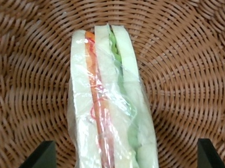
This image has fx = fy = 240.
gripper move to the sandwich at (113, 120) (L/R, U/D, F/B): Left 7 mm; up 13 mm; back 8 mm
the basket at (222, 26) vertical offset from gripper line, gripper frame: Up 68 mm
end effector approach distance the basket at (222, 26): 75 mm
fingertip-to-basket at (222, 26) lateral offset: Right 87 mm
